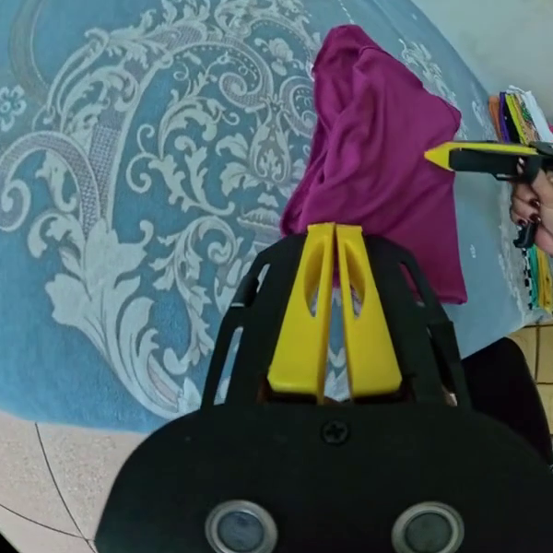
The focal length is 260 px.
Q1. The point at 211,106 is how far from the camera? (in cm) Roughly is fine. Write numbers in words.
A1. thirty-one centimetres

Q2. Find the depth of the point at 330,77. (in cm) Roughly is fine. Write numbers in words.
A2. thirty-nine centimetres

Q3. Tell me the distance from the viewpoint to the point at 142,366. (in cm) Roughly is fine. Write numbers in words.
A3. twenty-five centimetres

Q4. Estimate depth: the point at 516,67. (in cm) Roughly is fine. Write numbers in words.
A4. eighty-seven centimetres

